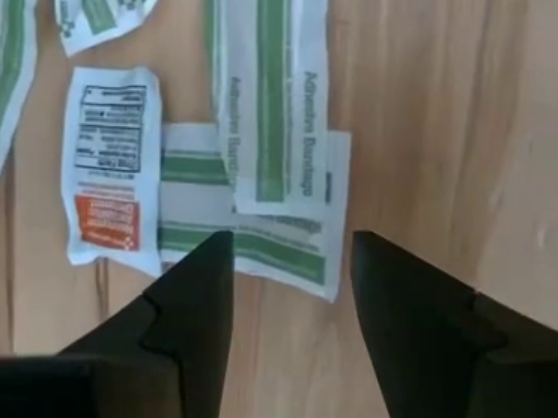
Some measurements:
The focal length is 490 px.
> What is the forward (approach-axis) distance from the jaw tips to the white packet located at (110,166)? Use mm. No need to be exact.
37 millimeters
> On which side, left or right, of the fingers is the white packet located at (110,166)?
Left
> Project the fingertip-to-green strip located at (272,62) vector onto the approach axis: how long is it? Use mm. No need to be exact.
30 millimeters
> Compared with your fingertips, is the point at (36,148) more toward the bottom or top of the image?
Top
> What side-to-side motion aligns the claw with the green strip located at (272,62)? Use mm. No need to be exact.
Left 5 millimeters
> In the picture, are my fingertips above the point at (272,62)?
No
